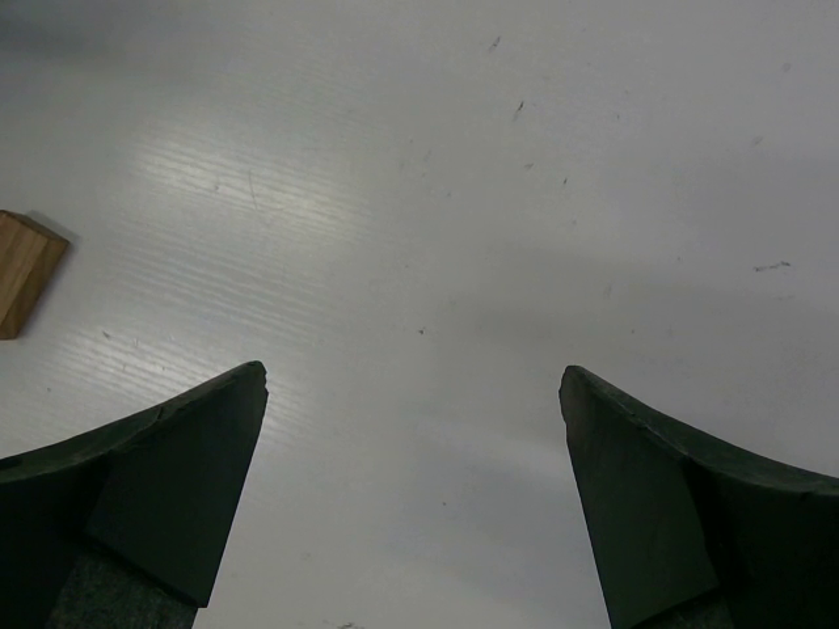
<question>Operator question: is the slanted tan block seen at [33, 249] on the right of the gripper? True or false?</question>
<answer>False</answer>
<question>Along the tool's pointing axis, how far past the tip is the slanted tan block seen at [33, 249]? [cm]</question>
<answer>10.2</answer>
